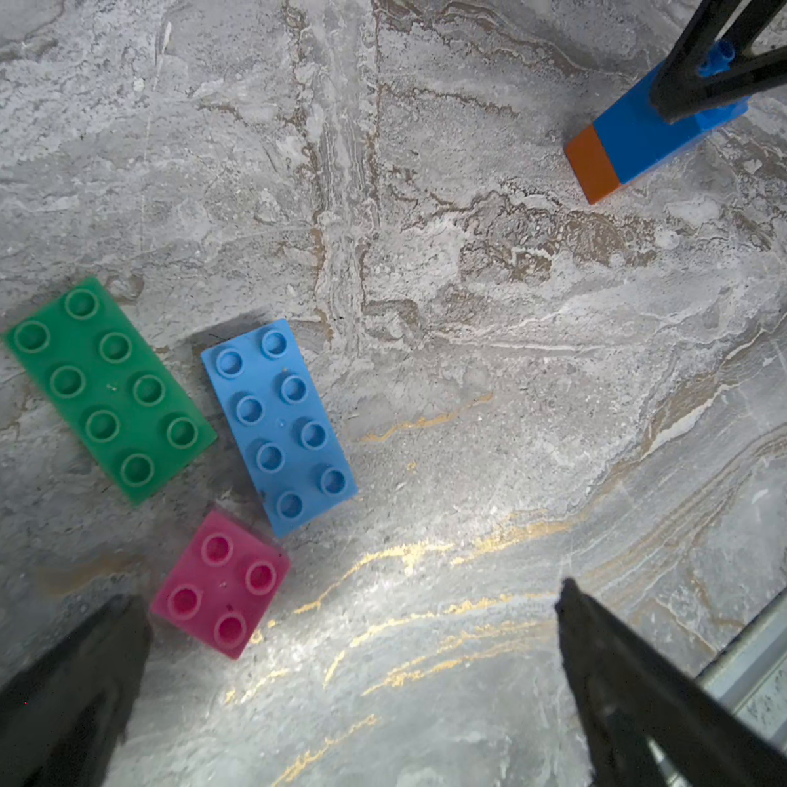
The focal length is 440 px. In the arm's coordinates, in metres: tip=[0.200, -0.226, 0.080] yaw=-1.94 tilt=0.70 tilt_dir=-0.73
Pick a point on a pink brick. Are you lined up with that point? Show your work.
Pink brick: at (221, 584)
Spot straight below the gripper: (299, 554)
Offset right in the image ~ -0.028 m
Offset up in the image ~ -0.003 m
Image right, in the arm's axes = (cos(yaw), sin(yaw)) = (cos(-1.94), sin(-1.94)) = (-0.361, -0.933)
Image up, in the arm's axes = (-sin(yaw), cos(yaw)) = (0.933, -0.361)
Move = offset right * image right + offset up * image up = -0.028 * (-0.361, -0.933) + (-0.003) * (0.933, -0.361) = (0.007, 0.027) m
Goal = tip + move = (0.200, -0.226) + (0.007, 0.027) = (0.207, -0.199) m
Distance to move = sqrt(0.007**2 + 0.027**2) = 0.028 m
Lined up (within 0.02 m)? 0.028 >= 0.02, so no
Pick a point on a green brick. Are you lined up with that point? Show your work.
Green brick: at (108, 389)
Spot straight below the gripper: (299, 554)
Offset right in the image ~ -0.064 m
Offset up in the image ~ 0.054 m
Image right, in the arm's axes = (cos(yaw), sin(yaw)) = (cos(-1.94), sin(-1.94)) = (-0.361, -0.933)
Image up, in the arm's axes = (-sin(yaw), cos(yaw)) = (0.933, -0.361)
Move = offset right * image right + offset up * image up = -0.064 * (-0.361, -0.933) + 0.054 * (0.933, -0.361) = (0.073, 0.040) m
Goal = tip + move = (0.200, -0.226) + (0.073, 0.040) = (0.273, -0.186) m
Distance to move = sqrt(0.073**2 + 0.040**2) = 0.083 m
Lined up (within 0.02 m)? 0.083 >= 0.02, so no
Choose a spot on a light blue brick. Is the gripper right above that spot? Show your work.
Light blue brick: at (278, 425)
Spot straight below the gripper: (299, 554)
Offset right in the image ~ -0.011 m
Offset up in the image ~ 0.044 m
Image right, in the arm's axes = (cos(yaw), sin(yaw)) = (cos(-1.94), sin(-1.94)) = (-0.361, -0.933)
Image up, in the arm's axes = (-sin(yaw), cos(yaw)) = (0.933, -0.361)
Move = offset right * image right + offset up * image up = -0.011 * (-0.361, -0.933) + 0.044 * (0.933, -0.361) = (0.045, -0.006) m
Goal = tip + move = (0.200, -0.226) + (0.045, -0.006) = (0.245, -0.232) m
Distance to move = sqrt(0.045**2 + (-0.006)**2) = 0.045 m
Lined up (within 0.02 m)? 0.045 >= 0.02, so no
